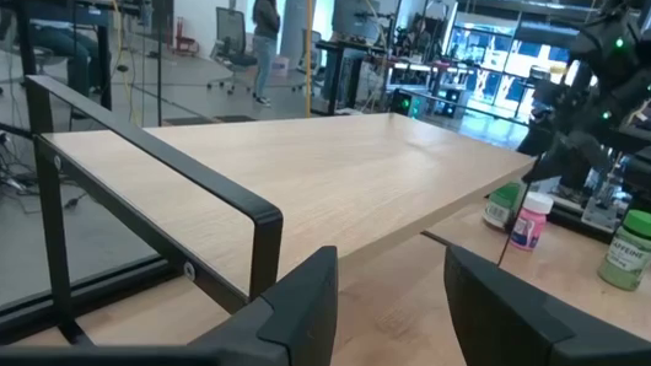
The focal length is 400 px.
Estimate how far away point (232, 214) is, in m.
0.19
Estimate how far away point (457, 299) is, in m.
0.09
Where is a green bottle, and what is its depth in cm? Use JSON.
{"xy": [636, 243], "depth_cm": 49.4}
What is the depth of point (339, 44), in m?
4.06
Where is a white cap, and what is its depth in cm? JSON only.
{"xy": [538, 204], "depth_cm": 54.4}
